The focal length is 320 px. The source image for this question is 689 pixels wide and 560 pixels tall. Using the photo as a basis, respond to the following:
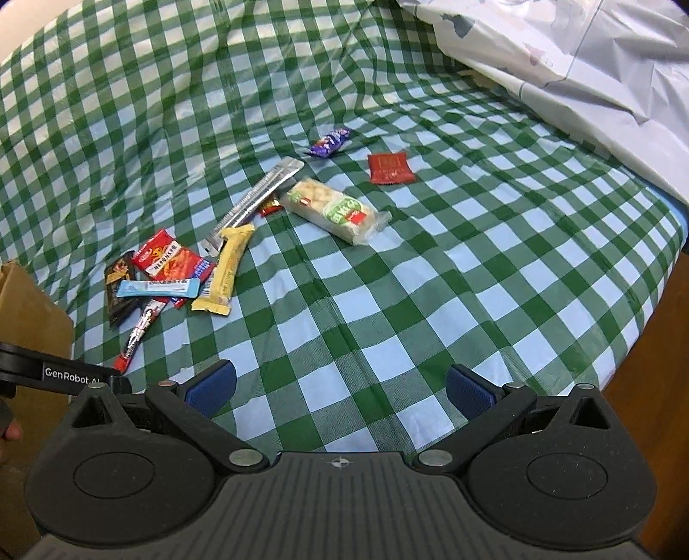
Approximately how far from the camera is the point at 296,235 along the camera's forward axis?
1.140ft

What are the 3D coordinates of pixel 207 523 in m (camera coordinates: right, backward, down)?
(-0.021, -0.037, 0.037)

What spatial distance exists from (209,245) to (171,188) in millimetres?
184

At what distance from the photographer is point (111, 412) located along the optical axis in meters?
0.063

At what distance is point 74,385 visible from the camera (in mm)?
145

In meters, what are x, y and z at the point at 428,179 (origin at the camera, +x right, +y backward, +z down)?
(0.110, -0.380, -0.136)

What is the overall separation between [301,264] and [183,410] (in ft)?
0.826

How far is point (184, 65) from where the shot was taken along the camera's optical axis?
1.338 feet

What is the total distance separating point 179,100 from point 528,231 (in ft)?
1.851

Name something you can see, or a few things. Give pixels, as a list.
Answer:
- black bar (60, 374)

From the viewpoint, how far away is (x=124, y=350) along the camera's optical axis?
27.8 cm

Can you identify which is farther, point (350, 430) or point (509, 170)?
point (509, 170)

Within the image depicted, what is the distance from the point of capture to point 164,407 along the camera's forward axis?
0.072m

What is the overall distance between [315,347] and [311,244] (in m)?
0.122

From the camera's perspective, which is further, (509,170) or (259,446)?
(509,170)

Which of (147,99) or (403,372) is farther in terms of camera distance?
(147,99)

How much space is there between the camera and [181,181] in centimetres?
45.9

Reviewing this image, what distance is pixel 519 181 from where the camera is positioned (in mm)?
358
